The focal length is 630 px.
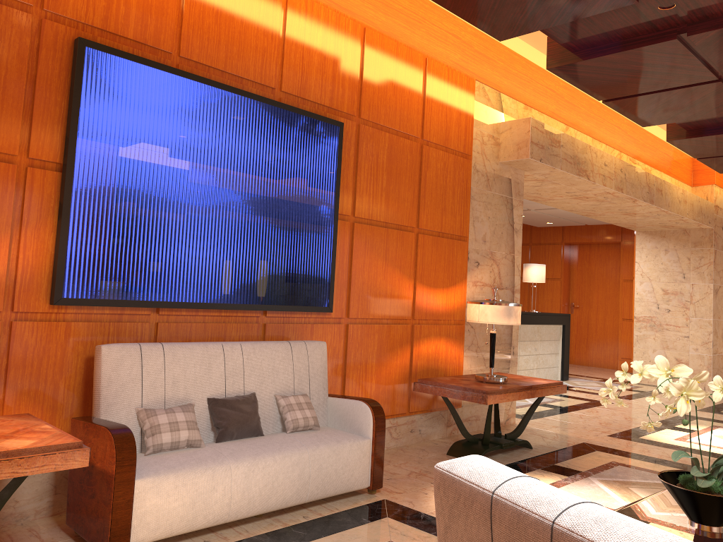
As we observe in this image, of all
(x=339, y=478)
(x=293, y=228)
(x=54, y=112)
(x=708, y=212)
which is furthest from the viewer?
(x=708, y=212)

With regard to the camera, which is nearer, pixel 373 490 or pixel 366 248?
pixel 373 490

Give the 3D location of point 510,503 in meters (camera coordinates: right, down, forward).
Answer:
(0.25, 0.43, 1.04)

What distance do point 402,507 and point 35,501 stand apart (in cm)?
204

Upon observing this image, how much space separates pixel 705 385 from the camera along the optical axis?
10.5m

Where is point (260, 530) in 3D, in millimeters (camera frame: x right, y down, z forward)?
(-537, 1509, 3318)

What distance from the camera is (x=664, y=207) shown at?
8.97 meters

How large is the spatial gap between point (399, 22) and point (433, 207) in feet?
5.38

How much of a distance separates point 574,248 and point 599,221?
6.96ft

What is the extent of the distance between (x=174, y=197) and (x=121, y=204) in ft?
1.09

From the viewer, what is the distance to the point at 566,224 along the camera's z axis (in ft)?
41.6

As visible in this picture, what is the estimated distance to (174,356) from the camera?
3.54m

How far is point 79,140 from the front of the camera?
11.1ft

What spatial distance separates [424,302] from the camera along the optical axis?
5.56m

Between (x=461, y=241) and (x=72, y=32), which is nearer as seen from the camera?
(x=72, y=32)

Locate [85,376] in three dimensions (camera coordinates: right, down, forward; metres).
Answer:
(-1.52, 0.72, 3.44)

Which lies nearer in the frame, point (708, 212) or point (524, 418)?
point (524, 418)

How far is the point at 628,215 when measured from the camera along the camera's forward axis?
9718mm

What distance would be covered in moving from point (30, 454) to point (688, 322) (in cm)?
1085

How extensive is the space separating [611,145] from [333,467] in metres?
6.57

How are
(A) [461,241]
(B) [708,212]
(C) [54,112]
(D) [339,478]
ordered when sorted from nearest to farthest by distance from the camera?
1. (C) [54,112]
2. (D) [339,478]
3. (A) [461,241]
4. (B) [708,212]

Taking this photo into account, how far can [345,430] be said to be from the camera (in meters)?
4.16

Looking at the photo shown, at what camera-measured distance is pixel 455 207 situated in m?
5.91
